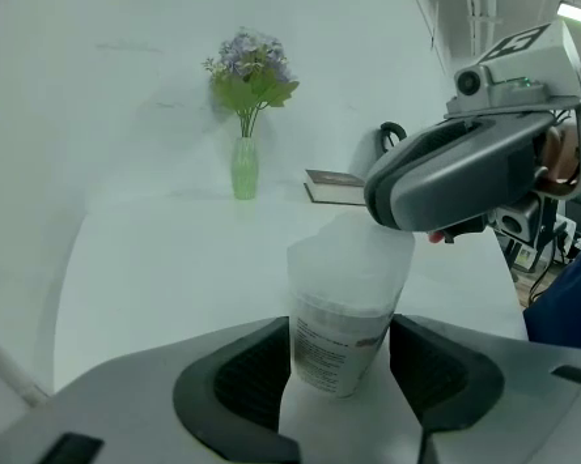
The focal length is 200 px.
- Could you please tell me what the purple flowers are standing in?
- A pale green vase
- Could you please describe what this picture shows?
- A gripper's dark-tipped fingers are around a translucent container with a printed label above a white table, with another gripper device at the right and a vase of flowers and a book in the background.
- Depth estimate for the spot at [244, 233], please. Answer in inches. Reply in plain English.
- It's 11.4 inches away.
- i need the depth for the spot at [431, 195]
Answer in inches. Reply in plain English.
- It's roughly 2.3 inches from the lens.
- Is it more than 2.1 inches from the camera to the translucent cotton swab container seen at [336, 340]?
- yes
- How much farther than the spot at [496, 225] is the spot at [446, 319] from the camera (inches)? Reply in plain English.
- Depth difference is 1.1 inches.
